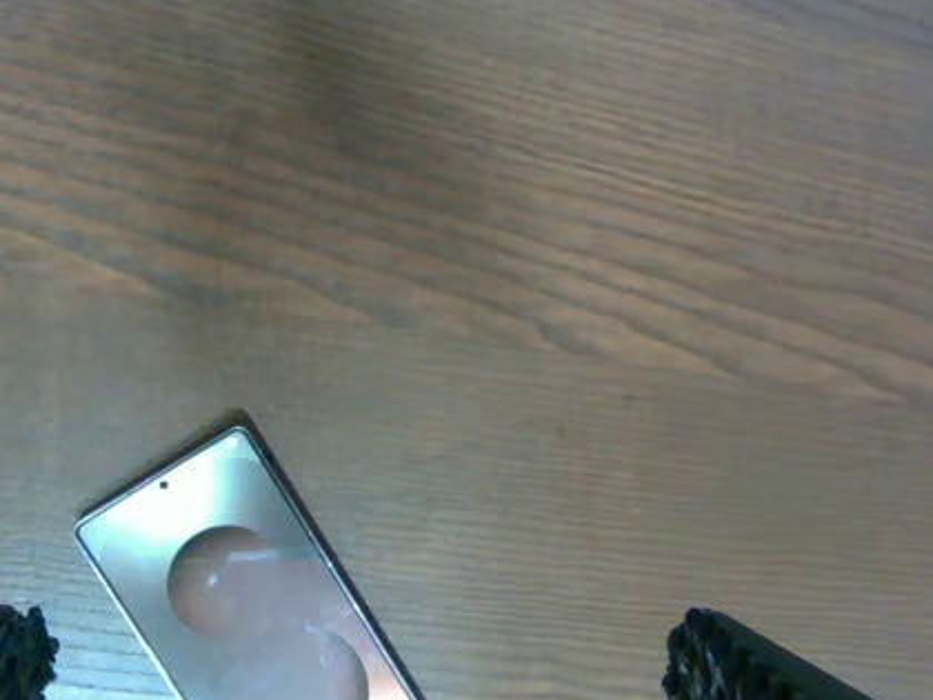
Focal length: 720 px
<question>Is the gripper's aim off the phone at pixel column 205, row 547 by no more than 5cm? Reply YES or NO.</question>
<answer>NO</answer>
<question>how much further forward from the jaw tips to the phone</question>
<answer>around 15.8cm</answer>
